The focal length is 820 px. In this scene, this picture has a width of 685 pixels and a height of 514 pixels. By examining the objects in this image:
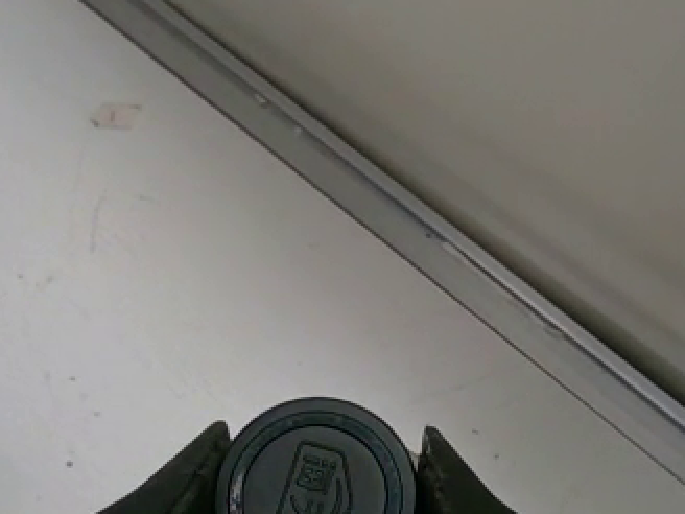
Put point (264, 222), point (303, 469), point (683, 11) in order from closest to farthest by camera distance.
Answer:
point (303, 469), point (683, 11), point (264, 222)

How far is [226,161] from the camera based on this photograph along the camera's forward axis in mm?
547

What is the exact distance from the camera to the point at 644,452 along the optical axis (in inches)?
18.03

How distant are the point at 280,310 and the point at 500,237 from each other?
150mm

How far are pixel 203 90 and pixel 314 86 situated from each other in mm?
82

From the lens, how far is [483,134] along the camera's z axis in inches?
18.87

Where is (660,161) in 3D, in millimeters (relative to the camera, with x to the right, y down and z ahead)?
(154, -46, 400)

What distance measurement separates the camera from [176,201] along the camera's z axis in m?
0.529

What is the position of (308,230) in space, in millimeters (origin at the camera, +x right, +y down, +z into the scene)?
(-22, -15, 522)

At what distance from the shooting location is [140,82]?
1.899ft

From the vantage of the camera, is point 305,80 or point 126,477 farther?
point 305,80

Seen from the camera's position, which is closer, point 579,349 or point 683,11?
point 683,11

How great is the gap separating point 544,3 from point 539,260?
173mm

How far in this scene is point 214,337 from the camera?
1.573 ft

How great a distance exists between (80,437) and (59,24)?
1.023ft

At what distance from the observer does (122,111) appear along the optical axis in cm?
56.4

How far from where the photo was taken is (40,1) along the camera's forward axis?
61.4 centimetres

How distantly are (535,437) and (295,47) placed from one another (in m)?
0.297

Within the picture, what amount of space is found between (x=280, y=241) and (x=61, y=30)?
0.767 ft

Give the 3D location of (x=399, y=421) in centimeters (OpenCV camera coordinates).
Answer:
(3.3, 9.3, 45.7)

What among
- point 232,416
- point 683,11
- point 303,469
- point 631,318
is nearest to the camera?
point 303,469

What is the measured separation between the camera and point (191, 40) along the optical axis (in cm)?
62.3

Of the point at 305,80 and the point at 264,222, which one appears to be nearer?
the point at 264,222
